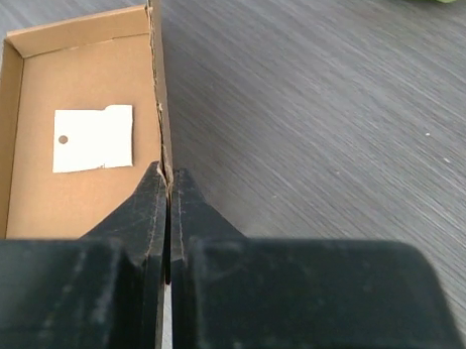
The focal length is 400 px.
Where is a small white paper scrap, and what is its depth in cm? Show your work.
Location: (93, 140)
Endpoints: (53, 138), (131, 138)
Apparent span = 131 - 53 = 78 px
Actual span ~ 6.7 cm
Depth = focal length * actual span / apparent span = 400 * 6.7 / 78 = 34.4 cm
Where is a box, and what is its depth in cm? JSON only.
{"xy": [98, 61], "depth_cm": 35.3}
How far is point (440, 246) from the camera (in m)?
0.26
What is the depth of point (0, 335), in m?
0.03
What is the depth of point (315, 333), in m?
0.03
